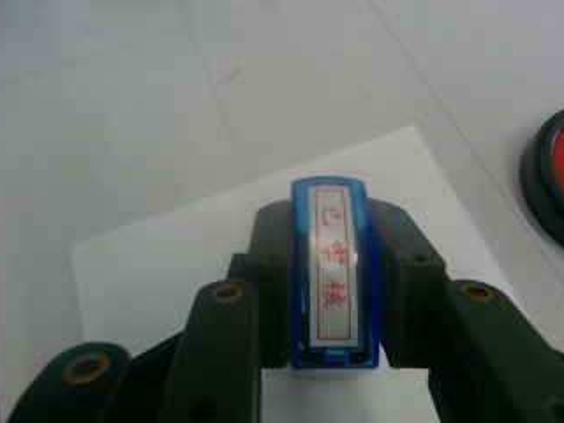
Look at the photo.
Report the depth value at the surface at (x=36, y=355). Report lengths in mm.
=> The depth is 137 mm.
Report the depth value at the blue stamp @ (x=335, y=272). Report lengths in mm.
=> The depth is 83 mm.
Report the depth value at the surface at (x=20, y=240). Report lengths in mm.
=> The depth is 155 mm.
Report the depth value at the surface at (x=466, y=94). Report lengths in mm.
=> The depth is 170 mm.
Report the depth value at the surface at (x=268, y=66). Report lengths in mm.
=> The depth is 183 mm.
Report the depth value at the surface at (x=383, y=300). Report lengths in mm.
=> The depth is 82 mm.
